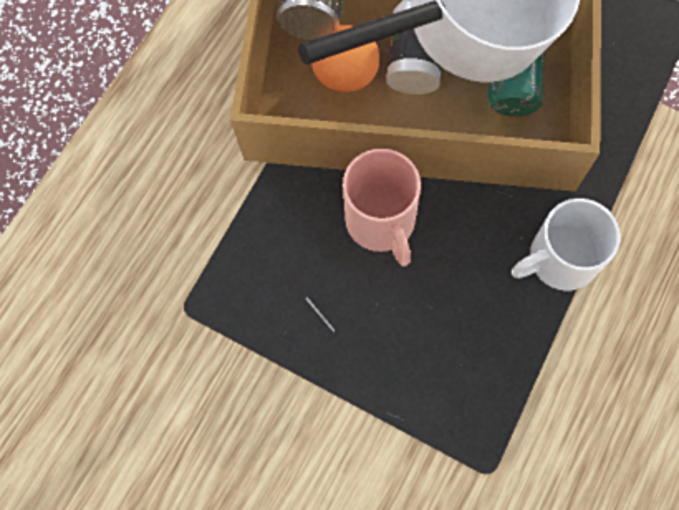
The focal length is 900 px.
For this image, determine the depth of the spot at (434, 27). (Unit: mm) 977
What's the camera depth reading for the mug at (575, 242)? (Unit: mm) 1053
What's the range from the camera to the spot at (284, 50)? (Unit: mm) 1133
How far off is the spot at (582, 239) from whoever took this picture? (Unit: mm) 1054
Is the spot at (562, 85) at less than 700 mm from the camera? No
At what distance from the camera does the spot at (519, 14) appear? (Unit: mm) 1056
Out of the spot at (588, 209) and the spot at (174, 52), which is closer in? spot at (588, 209)
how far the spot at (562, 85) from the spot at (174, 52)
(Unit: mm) 492
